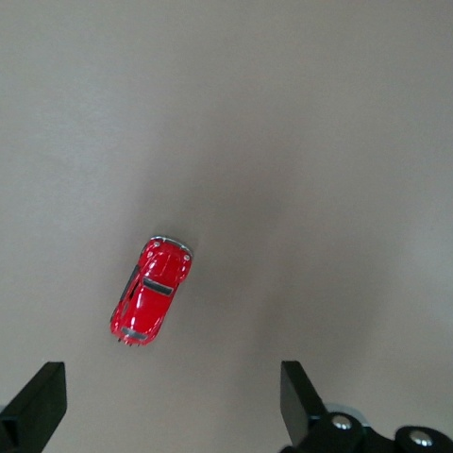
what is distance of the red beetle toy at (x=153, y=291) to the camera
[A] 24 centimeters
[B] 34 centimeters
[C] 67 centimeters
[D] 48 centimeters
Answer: B
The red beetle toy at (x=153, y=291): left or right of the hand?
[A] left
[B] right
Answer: A
